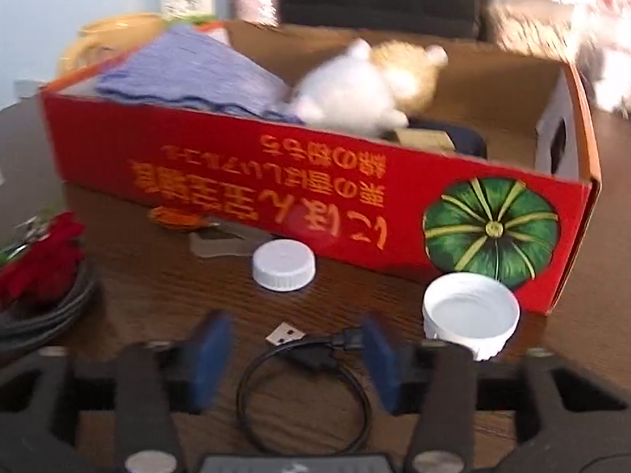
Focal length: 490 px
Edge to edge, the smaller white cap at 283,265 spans 1.2 inches.
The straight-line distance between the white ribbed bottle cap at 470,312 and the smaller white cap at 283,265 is 3.5 inches.
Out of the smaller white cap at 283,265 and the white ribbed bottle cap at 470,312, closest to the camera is the white ribbed bottle cap.
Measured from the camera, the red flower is 7.7 inches away.
